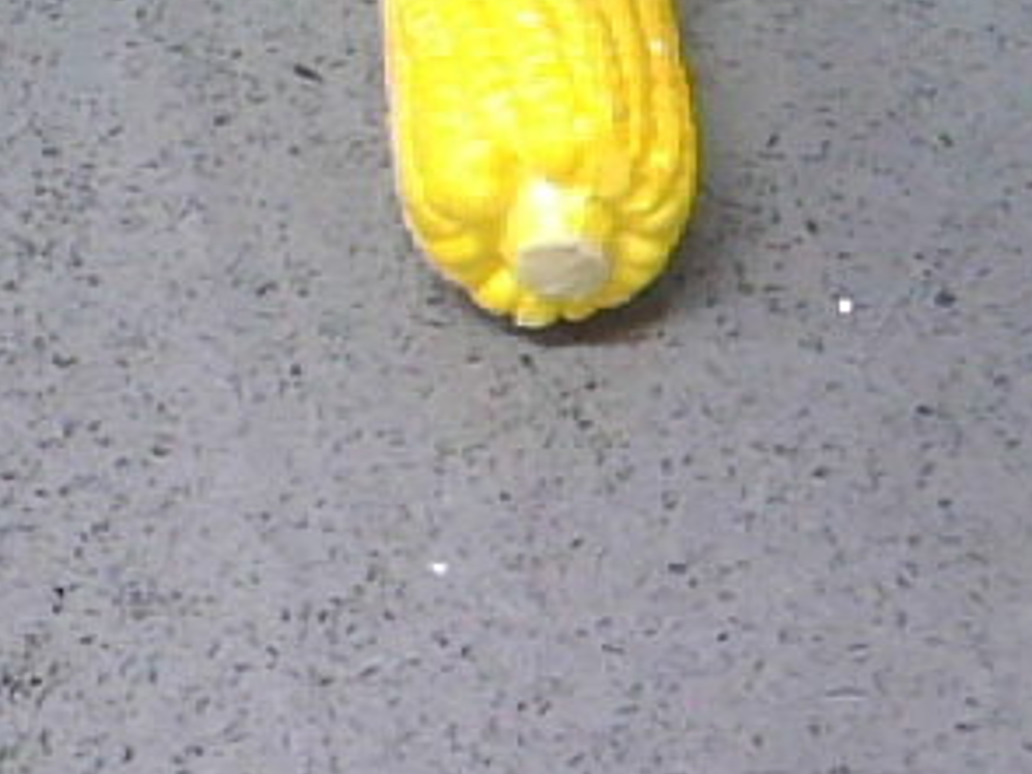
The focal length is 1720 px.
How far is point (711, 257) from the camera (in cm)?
30.7
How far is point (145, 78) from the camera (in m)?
0.330
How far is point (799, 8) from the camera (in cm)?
33.9
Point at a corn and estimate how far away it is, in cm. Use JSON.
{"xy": [536, 78], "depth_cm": 26.8}
